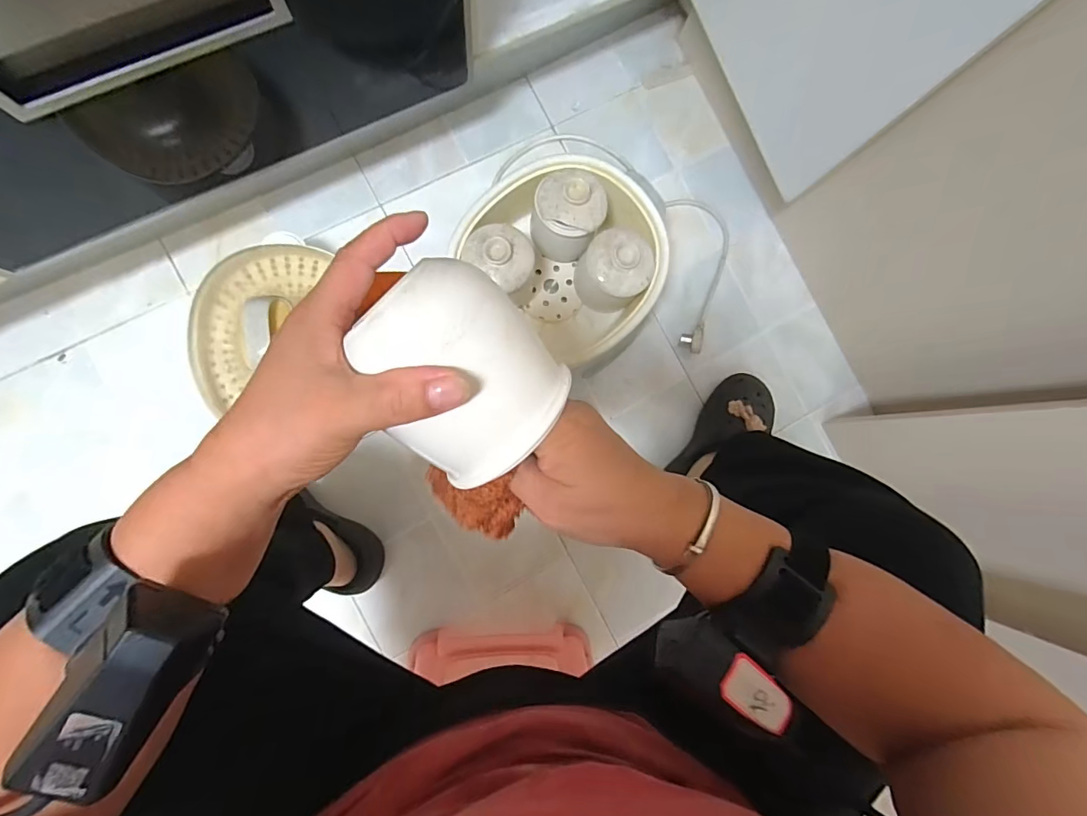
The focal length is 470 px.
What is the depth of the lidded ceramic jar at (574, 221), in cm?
62.1
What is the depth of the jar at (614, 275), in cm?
61.8
